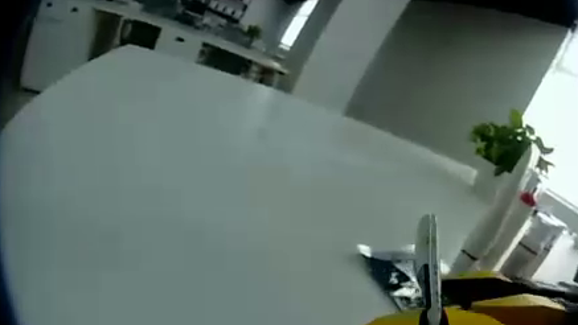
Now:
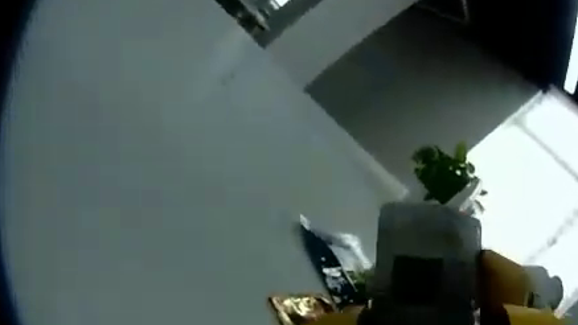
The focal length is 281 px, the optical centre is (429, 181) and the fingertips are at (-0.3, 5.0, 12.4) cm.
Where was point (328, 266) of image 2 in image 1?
[397, 287]
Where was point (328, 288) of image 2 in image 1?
[399, 308]
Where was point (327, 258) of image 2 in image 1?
[395, 277]
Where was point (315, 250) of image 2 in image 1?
[381, 274]
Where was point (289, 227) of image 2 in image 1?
[348, 259]
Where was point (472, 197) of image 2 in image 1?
[539, 157]
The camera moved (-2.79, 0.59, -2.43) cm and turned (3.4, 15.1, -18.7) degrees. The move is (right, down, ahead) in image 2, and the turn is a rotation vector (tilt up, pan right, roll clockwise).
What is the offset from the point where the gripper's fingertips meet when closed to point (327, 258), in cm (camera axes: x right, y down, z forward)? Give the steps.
Match in image 1: (395, 277)
Lens distortion: too large to triangulate
Depth ~ 26.5 cm
Right of the camera ~ -10.4 cm
Down from the camera ~ 7.9 cm
From the fingertips = (right, down, depth) - fingertips = (-10.4, 7.9, 26.5) - (-0.3, 5.0, 12.4) = (-10.1, 2.9, 14.1) cm
Between the fingers? no
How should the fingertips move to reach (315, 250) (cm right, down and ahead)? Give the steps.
Match in image 1: (381, 274)
Lens distortion: too large to triangulate
Depth ~ 25.7 cm
Right of the camera ~ -11.4 cm
Down from the camera ~ 6.9 cm
From the fingertips = (right, down, depth) - fingertips = (-11.4, 6.9, 25.7) - (-0.3, 5.0, 12.4) = (-11.1, 1.9, 13.3) cm
Between the fingers? no
